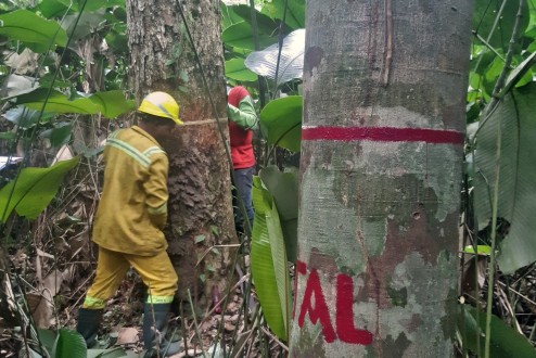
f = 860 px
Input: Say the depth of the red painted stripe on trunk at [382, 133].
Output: 2.67 m
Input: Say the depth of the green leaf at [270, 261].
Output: 3.33 m
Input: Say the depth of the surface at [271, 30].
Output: 4.82 m
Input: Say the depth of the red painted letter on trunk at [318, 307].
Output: 2.76 m
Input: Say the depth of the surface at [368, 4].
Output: 2.69 m
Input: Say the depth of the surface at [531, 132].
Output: 3.25 m
